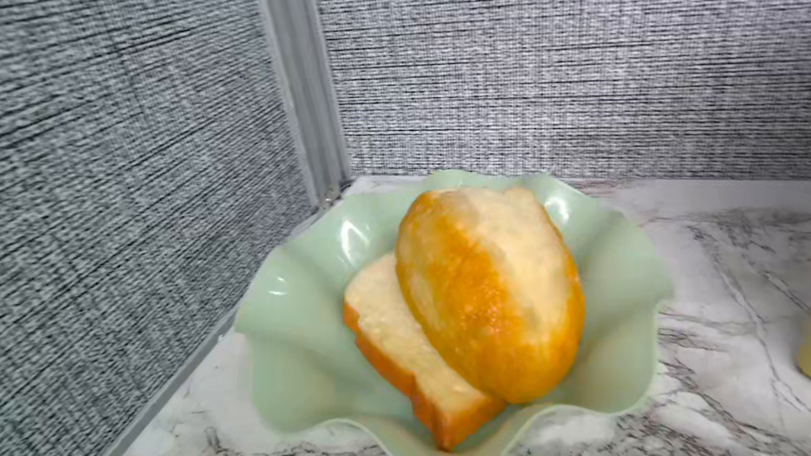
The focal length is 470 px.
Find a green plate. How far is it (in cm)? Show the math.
Pixel: (314, 380)
Edges: (253, 377), (665, 269)
Size in the image = √((665 - 253)² + (377 - 269)²) = 426 px
True size ≈ 20.6 cm
Depth = focal length × true size / size in the image = 470 × 20.6 / 426 = 22.7 cm
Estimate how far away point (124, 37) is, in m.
0.319
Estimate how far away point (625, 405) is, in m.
0.181
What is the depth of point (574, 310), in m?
0.222
